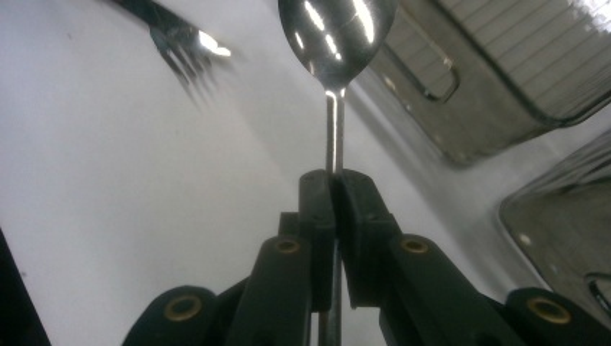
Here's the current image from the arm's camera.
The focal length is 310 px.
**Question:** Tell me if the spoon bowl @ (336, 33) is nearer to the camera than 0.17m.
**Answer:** Yes

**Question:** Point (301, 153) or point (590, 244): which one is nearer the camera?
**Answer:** Point (590, 244)

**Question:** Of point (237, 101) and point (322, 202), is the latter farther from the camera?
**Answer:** No

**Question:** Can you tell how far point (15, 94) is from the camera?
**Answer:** Roughly 0.204m

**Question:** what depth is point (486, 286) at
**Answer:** Roughly 0.161m

